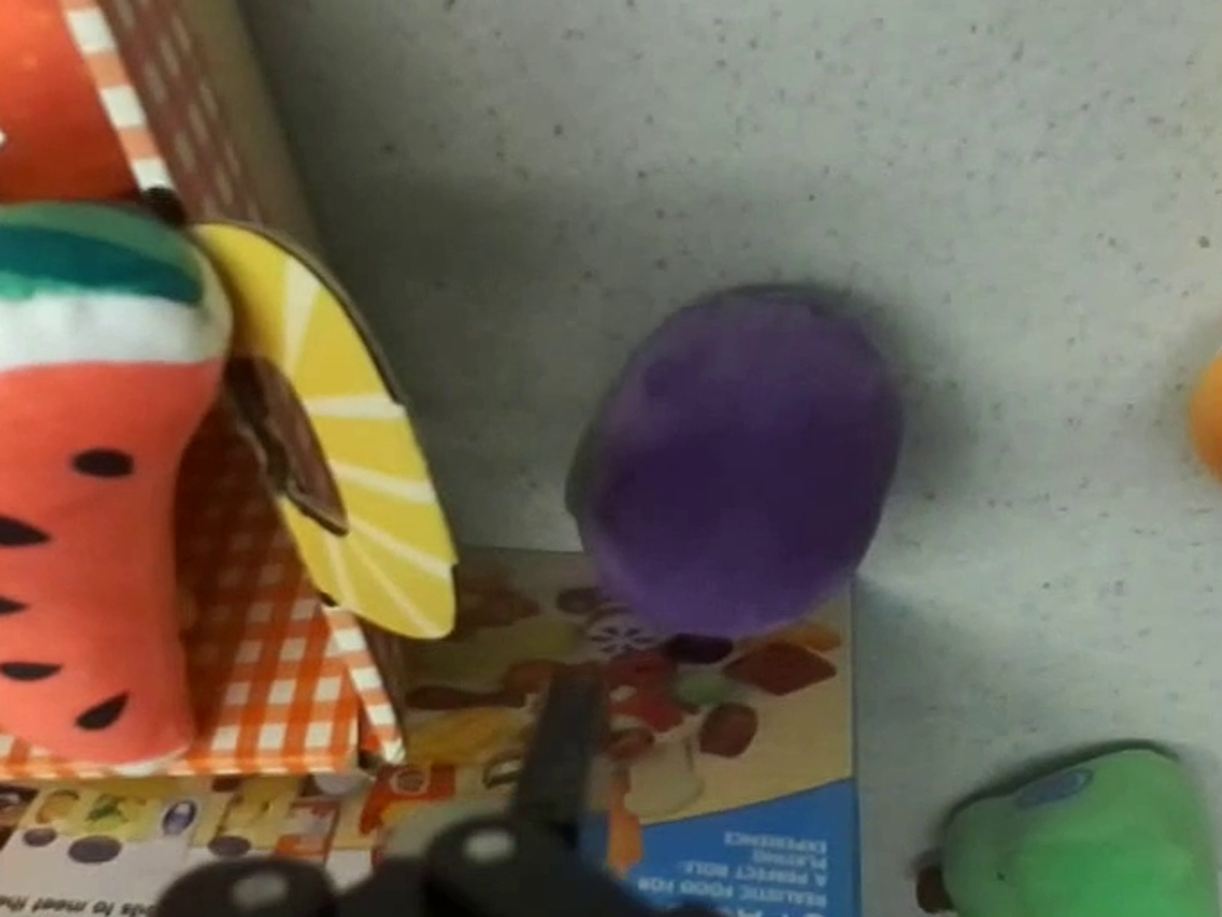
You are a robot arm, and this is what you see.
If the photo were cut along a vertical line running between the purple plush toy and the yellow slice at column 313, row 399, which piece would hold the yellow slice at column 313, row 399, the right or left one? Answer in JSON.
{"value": "left"}

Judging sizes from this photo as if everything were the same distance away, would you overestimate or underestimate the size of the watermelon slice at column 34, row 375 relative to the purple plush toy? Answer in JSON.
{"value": "overestimate"}

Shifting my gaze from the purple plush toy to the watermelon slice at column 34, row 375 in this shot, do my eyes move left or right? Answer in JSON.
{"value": "left"}

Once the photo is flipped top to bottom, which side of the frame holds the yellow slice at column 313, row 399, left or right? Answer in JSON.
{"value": "left"}

